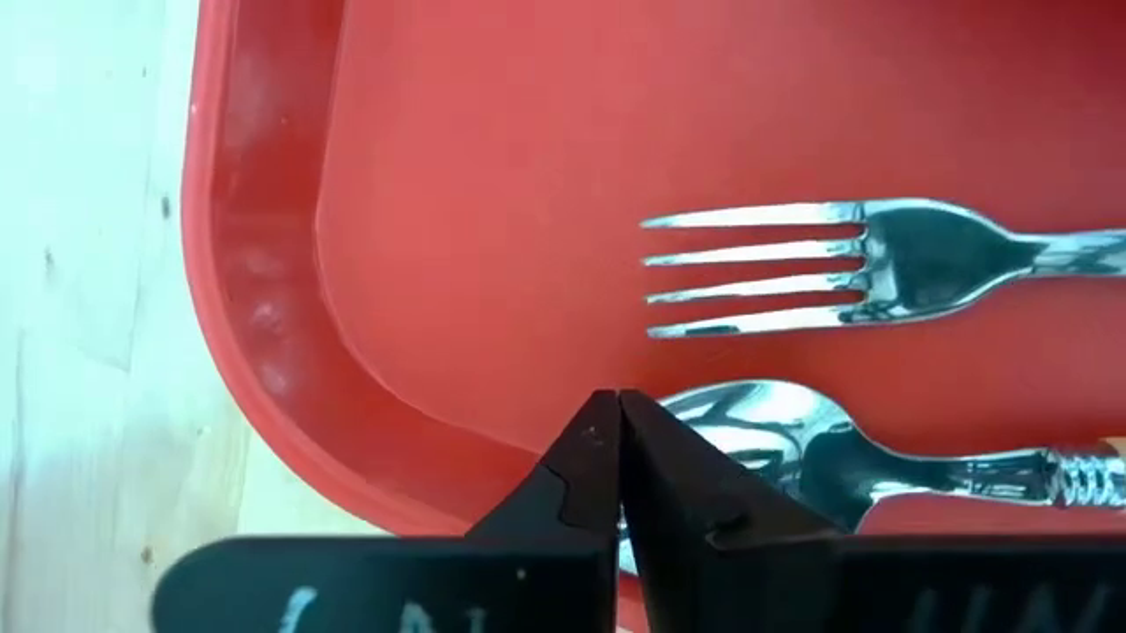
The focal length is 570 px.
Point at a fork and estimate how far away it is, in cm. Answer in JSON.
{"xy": [940, 255], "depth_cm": 12.0}
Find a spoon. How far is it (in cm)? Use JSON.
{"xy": [767, 421], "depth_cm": 13.0}
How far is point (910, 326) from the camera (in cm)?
12.3
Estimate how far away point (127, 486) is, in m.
0.19
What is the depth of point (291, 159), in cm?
15.3
